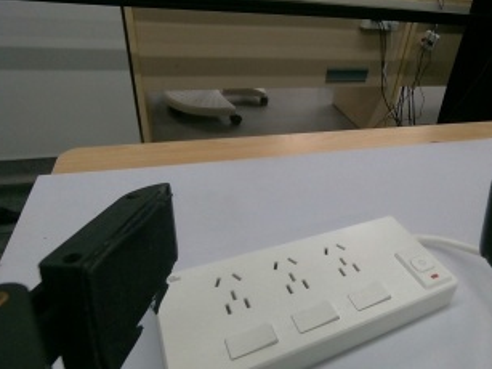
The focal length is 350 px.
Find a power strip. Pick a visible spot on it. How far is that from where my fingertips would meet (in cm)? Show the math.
Where the fingertips would meet: at (321, 199), depth ≈ 11.4 cm
Power strip: at (278, 307), depth ≈ 23.0 cm
Ahead = object depth − fingertip depth = 23.0 − 11.4 = 11.6 cm
Right of the fingertips ≈ -1.9 cm
Down from the fingertips ≈ 7.9 cm
Total distance = √(ahead² + right² + down²) = √(11.6² + (-1.9)² + 7.9²) = 14.2 cm
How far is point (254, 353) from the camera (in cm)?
20.2
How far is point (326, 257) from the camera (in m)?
0.272
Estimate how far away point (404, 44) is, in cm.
156.9
